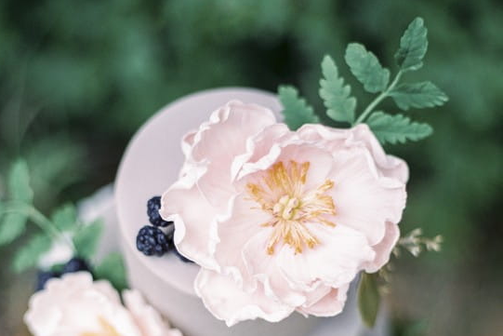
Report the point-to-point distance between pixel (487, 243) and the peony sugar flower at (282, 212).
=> 0.598 m
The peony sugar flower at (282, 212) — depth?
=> 0.550 m
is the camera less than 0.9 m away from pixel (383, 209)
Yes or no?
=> yes
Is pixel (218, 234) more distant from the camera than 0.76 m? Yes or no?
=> no
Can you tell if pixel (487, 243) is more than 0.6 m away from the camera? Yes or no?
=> yes
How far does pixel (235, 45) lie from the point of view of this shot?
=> 0.948 m
